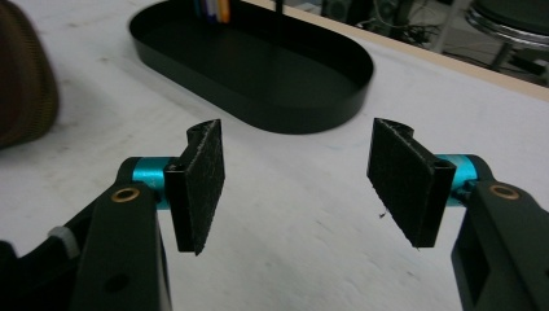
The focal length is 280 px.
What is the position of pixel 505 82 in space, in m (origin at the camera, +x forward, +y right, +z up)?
(0.324, 0.269, 0.085)

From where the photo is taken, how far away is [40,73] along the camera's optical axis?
0.199 metres

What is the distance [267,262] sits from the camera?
166mm

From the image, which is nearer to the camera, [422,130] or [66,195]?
[66,195]

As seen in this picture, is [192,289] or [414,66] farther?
[414,66]

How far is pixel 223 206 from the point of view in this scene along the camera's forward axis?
192mm

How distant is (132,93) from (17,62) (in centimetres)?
9.6

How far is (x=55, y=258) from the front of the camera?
2.49 inches

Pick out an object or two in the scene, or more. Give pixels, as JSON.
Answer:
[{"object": "tray", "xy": [303, 104]}]

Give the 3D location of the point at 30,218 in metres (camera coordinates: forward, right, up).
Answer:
(0.183, -0.159, -0.041)

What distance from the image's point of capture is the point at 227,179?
208 mm

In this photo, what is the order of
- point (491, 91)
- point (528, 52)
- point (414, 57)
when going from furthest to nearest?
1. point (528, 52)
2. point (414, 57)
3. point (491, 91)

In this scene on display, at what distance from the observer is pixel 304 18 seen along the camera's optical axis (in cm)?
43.9

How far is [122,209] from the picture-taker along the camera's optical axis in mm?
65

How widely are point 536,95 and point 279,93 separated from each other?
283 millimetres

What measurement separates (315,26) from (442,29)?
156.0cm

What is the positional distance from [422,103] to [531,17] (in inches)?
30.17

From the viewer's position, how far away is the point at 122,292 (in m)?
0.046
